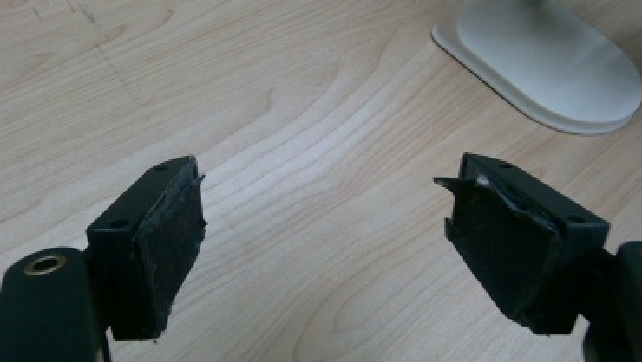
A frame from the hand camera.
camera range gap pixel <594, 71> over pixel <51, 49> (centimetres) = 3.9
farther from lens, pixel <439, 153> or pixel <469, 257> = pixel <439, 153>
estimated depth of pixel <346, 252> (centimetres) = 18.2
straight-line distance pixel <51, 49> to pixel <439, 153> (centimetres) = 24.0
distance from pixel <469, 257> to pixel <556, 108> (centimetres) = 18.2
